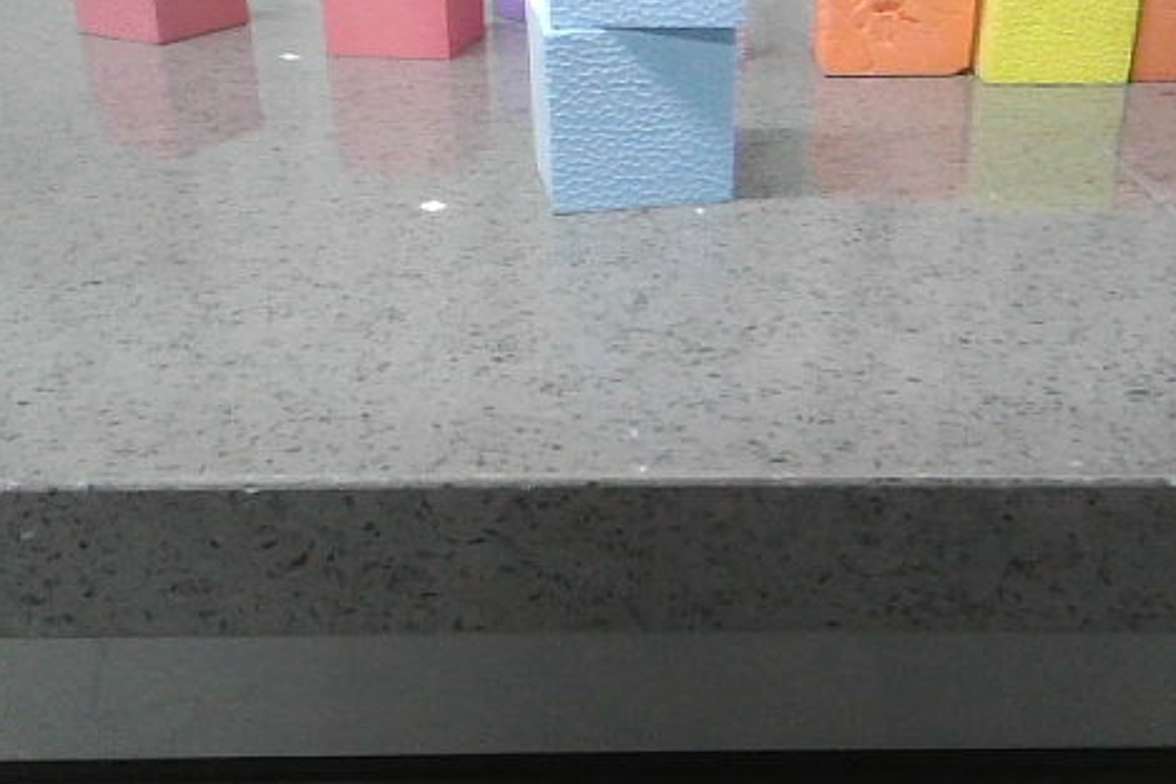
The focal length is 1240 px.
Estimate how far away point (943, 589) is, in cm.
26.5
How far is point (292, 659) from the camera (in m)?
0.295
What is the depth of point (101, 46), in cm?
63.2
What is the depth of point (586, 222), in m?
0.394
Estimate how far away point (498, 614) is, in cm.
26.7
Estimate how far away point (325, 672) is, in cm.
29.6
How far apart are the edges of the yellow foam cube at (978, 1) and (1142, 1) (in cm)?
6.7
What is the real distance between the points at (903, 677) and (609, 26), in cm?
20.2
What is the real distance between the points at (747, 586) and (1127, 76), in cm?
36.3
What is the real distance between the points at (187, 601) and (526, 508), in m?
0.078
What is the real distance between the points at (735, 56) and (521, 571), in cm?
18.6
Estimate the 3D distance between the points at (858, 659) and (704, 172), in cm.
16.5
